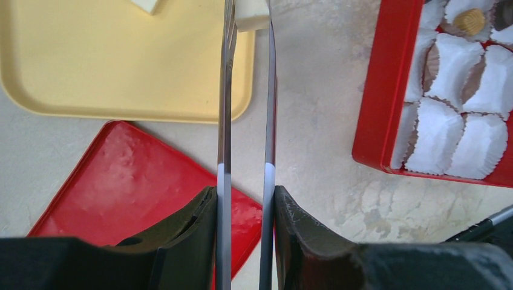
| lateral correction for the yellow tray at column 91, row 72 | left |
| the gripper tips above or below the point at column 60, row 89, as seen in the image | below |
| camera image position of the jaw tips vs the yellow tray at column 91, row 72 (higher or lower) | lower |
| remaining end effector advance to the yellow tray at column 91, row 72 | 136 mm |
